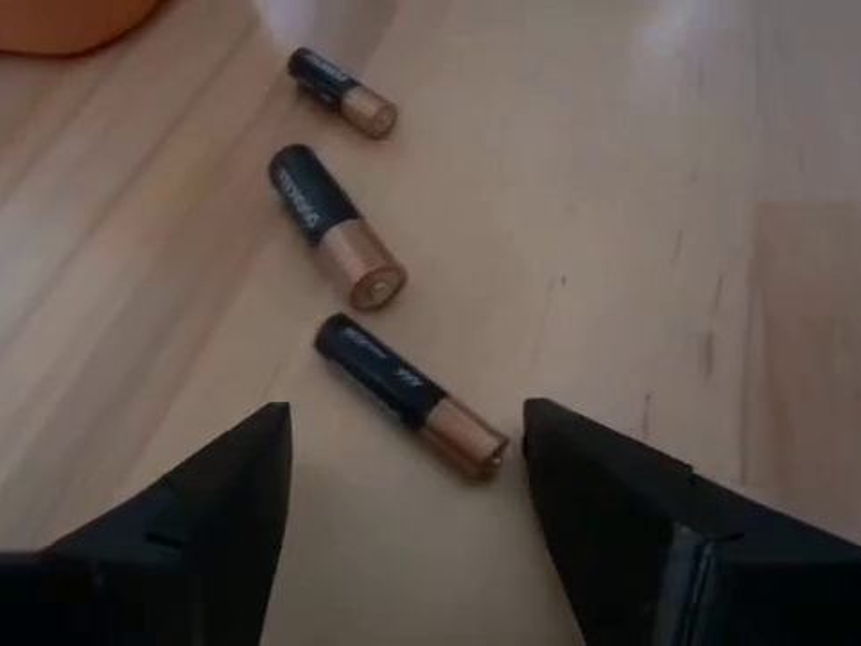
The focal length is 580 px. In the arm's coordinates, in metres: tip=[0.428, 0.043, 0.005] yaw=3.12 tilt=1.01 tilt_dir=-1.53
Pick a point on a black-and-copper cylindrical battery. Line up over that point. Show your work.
Black-and-copper cylindrical battery: at (409, 393)
Where the gripper would land: (399, 429)
Offset right in the image ≈ 0.002 m
Offset up in the image ≈ 0.005 m
Image right, in the arm's axes = (cos(yaw), sin(yaw)) = (cos(3.12), sin(3.12)) = (-1.000, 0.022)
Image up, in the arm's axes = (-sin(yaw), cos(yaw)) = (-0.022, -1.000)
Move = offset right × image right + offset up × image up = 0.002 × (-1.000, 0.022) + 0.005 × (-0.022, -1.000) = (-0.002, -0.005) m
New position = tip + move = (0.428, 0.043) + (-0.002, -0.005) = (0.426, 0.038) m
Distance to move = √((-0.002)² + (-0.005)²) = 0.005 m
Lined up to begin with (within 0.02 m)? 0.005 < 0.02, so yes
